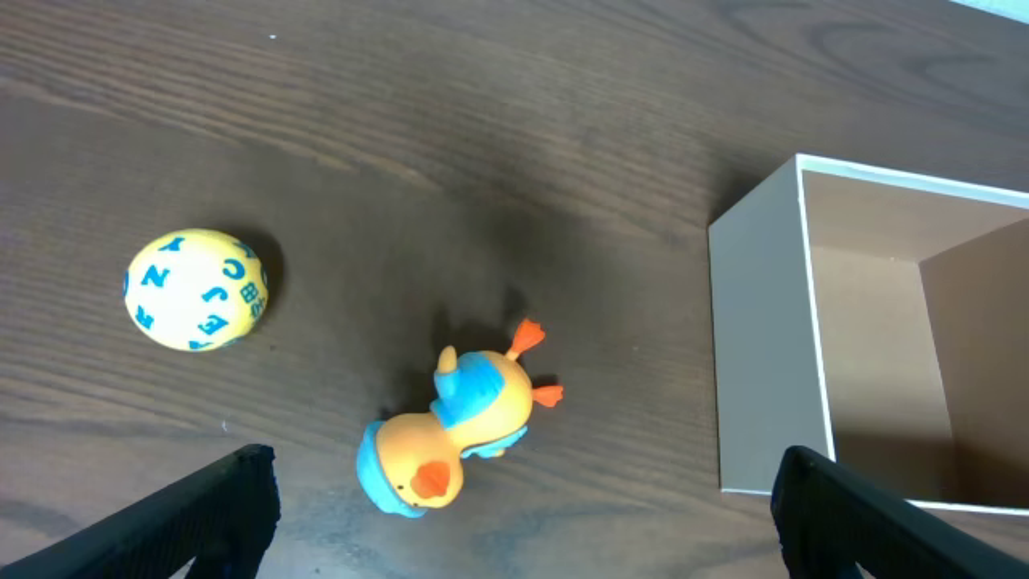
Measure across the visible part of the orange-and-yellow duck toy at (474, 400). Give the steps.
Physical size ≈ 12.4 cm
Edges: (371, 500), (544, 334)
Size in pixels = sqrt((544 - 371)^2 + (500 - 334)^2) = 240 px
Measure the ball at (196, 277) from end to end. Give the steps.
Physical size ≈ 6.3 cm
Edges: (196, 229), (196, 351)
Size in pixels = 351 - 229 = 122 px
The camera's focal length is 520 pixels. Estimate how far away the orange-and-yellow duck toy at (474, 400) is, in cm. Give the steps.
Distance = focal length * physical size / size in pixels = 520 * 12.4 / 240 = 26.9 cm
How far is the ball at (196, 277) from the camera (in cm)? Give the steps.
Distance = focal length * physical size / size in pixels = 520 * 6.3 / 122 = 26.9 cm
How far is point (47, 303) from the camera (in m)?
0.293
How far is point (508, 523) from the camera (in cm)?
30.1
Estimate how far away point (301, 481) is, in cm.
28.9
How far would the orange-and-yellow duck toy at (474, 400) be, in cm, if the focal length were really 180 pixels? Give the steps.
Distance = focal length * physical size / size in pixels = 180 * 12.4 / 240 = 9.3 cm
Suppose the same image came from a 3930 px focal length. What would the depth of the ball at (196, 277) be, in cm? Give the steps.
Distance = focal length * physical size / size in pixels = 3930 * 6.3 / 122 = 202.9 cm
